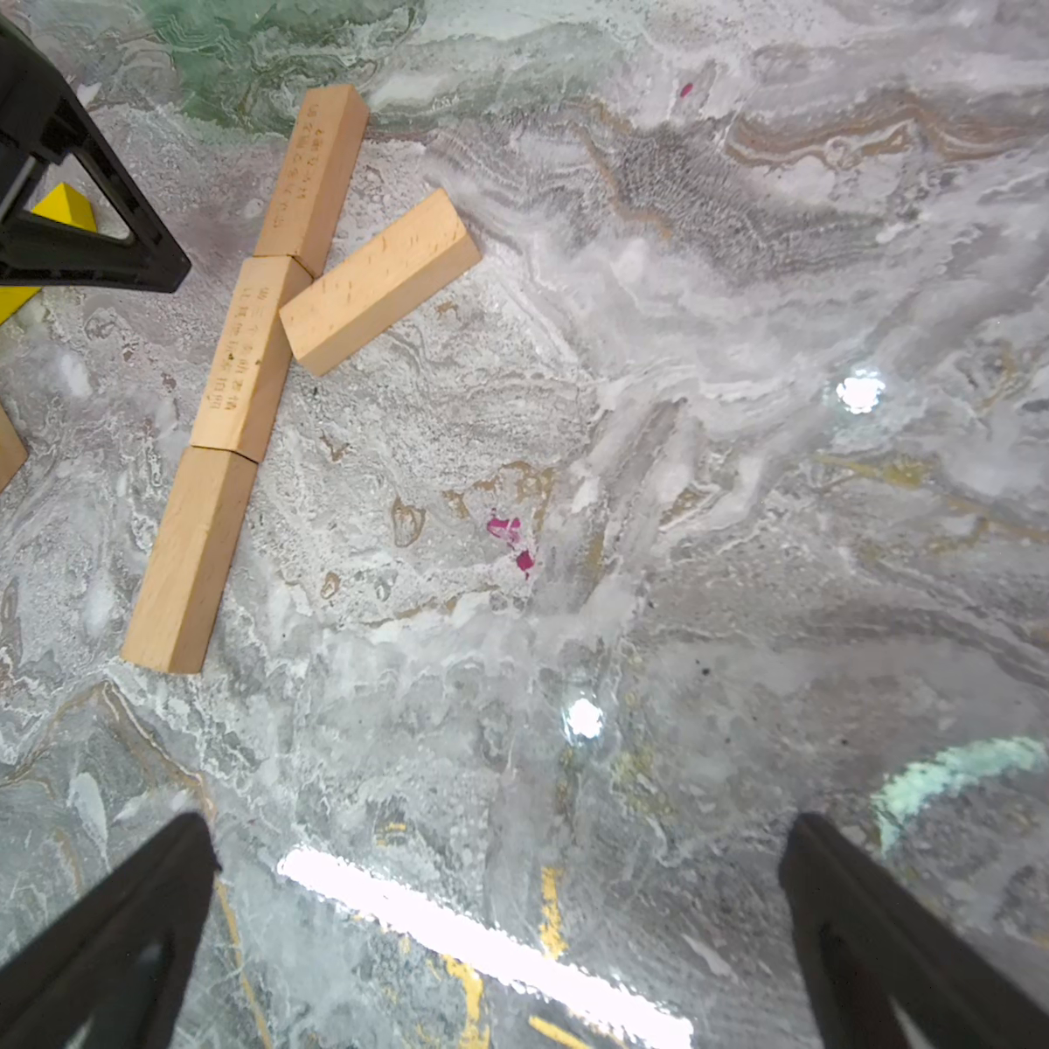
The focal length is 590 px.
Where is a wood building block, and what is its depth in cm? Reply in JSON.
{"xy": [311, 191], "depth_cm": 23.3}
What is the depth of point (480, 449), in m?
0.196
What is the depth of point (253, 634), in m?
0.210
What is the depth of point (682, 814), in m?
0.151
